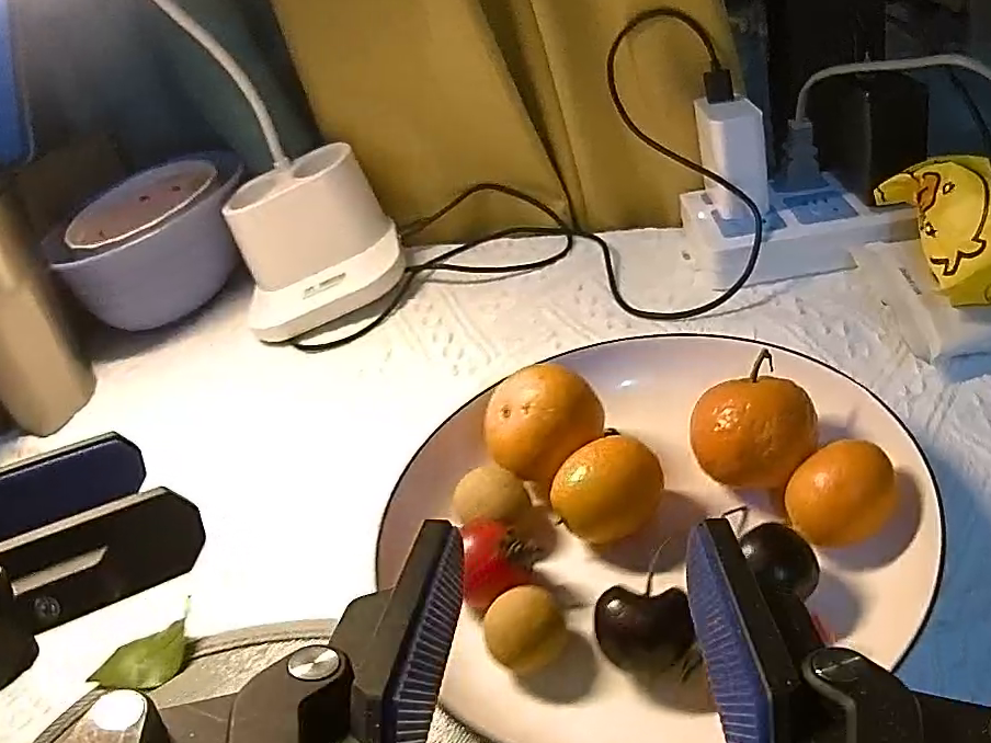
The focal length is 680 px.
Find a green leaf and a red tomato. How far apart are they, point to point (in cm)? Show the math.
Green leaf: at (154, 659), depth ≈ 20.4 cm
Red tomato: at (494, 560), depth ≈ 19.3 cm
Offset in the image plane ≈ 14.9 cm
Depth offset = 20.4 - 19.3 = 1.1 cm
Distance = √(offset in the image plane² + depth offset²) = √(14.9² + 1.1²) = 14.9 cm
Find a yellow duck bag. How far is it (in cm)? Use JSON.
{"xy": [976, 253], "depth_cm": 25.1}
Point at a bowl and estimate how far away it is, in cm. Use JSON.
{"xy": [147, 278], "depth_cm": 35.8}
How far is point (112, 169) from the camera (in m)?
0.442
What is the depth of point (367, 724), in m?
0.069
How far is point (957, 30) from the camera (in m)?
0.370
